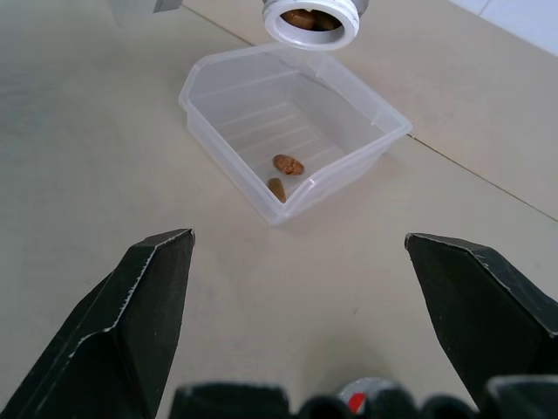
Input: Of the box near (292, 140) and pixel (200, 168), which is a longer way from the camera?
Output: The box near (292, 140) lies farther out.
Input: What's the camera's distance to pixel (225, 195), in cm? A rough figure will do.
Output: The depth is 24 cm.
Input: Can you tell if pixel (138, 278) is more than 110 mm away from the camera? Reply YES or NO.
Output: NO
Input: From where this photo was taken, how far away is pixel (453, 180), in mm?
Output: The camera is 322 mm from pixel (453, 180).
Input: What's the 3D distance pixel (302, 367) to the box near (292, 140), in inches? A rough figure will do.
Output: approx 7 in
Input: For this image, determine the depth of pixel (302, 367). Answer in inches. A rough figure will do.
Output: The camera is 7 in from pixel (302, 367).
